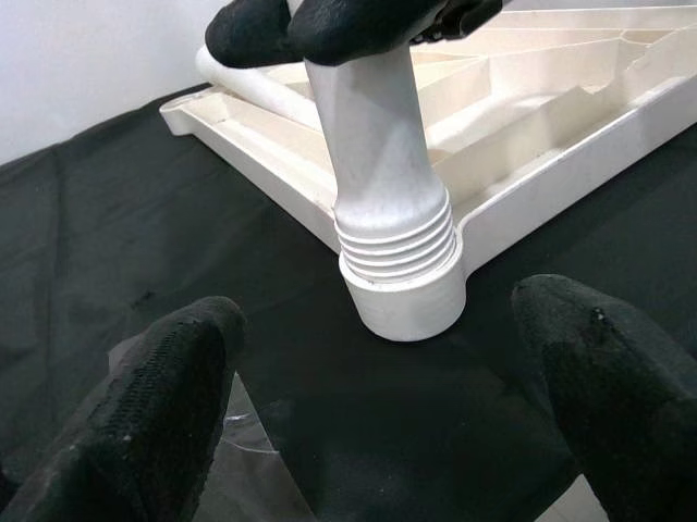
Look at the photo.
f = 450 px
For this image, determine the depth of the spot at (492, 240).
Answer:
roughly 0.216 m
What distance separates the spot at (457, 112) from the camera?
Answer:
roughly 0.367 m
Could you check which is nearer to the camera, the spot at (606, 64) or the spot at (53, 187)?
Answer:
the spot at (606, 64)
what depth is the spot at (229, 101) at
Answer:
roughly 0.483 m
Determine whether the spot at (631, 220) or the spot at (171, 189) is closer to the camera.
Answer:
the spot at (631, 220)
